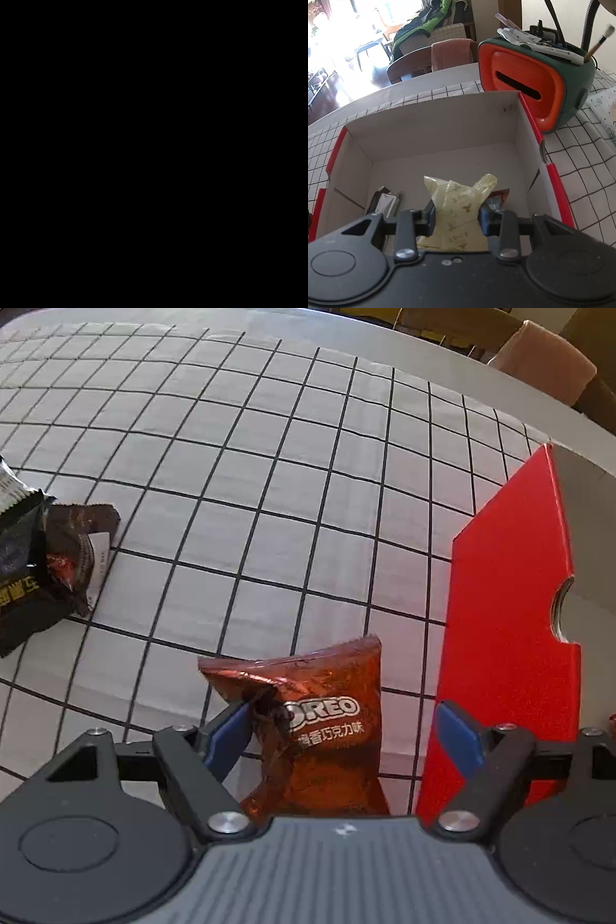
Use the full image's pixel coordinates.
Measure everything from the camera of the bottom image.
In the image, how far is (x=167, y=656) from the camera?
19.6 cm

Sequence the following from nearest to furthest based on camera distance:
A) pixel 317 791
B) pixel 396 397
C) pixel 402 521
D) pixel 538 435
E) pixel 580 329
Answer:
pixel 317 791 → pixel 402 521 → pixel 396 397 → pixel 538 435 → pixel 580 329

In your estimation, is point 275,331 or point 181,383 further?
point 275,331

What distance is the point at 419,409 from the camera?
12.04 inches

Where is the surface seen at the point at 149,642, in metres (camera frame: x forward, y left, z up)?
(0.197, 0.084, -0.014)

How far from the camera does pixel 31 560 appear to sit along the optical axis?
167 mm

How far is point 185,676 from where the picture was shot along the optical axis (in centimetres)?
19.4

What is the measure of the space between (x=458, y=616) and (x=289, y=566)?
0.336 ft

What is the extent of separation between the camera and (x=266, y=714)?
0.137 m

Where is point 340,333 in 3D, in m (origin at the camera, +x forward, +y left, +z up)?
(0.337, -0.028, 0.300)

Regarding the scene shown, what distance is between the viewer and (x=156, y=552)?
8.48 inches

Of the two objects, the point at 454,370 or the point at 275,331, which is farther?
the point at 454,370

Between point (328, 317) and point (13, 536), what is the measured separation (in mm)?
386

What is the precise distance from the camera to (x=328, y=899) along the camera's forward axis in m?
0.043

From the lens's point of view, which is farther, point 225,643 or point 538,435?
point 538,435

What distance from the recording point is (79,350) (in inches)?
10.74

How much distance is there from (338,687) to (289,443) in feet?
0.645

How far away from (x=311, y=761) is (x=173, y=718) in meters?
0.090

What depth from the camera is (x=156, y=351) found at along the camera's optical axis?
0.928 ft

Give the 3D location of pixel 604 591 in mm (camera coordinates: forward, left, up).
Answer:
(241, -230, 19)

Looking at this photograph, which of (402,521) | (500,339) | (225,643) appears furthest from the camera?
(500,339)

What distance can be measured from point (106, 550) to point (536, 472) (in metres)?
0.230

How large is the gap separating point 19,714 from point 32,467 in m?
0.174
